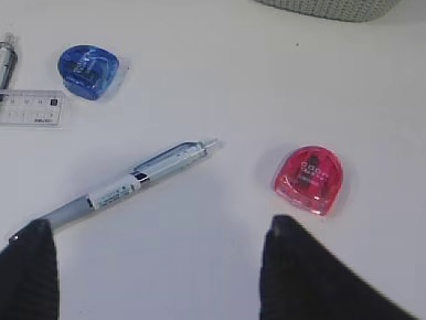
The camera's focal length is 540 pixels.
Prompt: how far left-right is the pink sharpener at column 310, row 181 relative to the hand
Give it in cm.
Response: 10.0 cm right

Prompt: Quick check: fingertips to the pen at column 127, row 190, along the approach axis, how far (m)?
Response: ~0.200 m

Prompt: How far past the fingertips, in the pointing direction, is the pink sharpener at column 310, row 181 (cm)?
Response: ~18.9 cm

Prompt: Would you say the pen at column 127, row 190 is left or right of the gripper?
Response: Left

